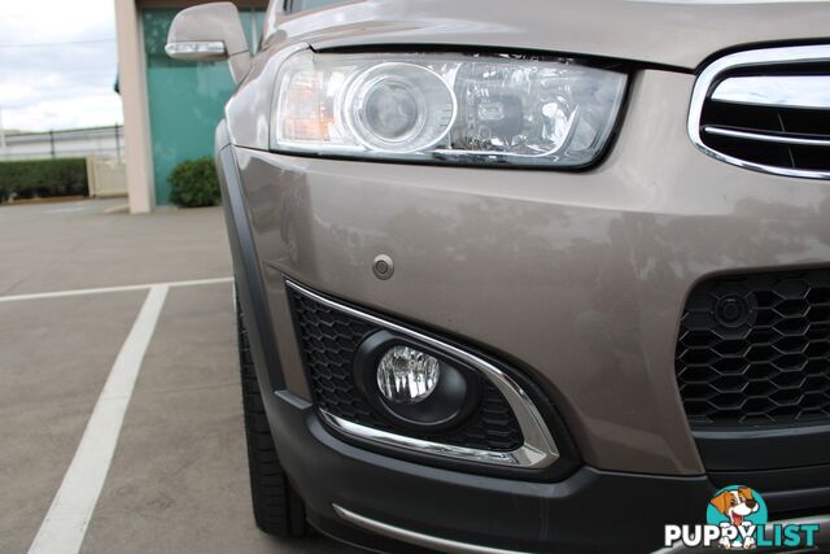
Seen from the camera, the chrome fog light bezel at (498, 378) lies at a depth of 5.0ft.
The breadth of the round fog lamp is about 0.3ft.
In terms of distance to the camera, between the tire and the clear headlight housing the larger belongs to the tire.
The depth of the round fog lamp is 5.2ft.
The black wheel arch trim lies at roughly 5.7ft from the camera.
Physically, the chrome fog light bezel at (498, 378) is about 1.6ft in length.
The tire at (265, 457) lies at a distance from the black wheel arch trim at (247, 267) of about 1.5ft.
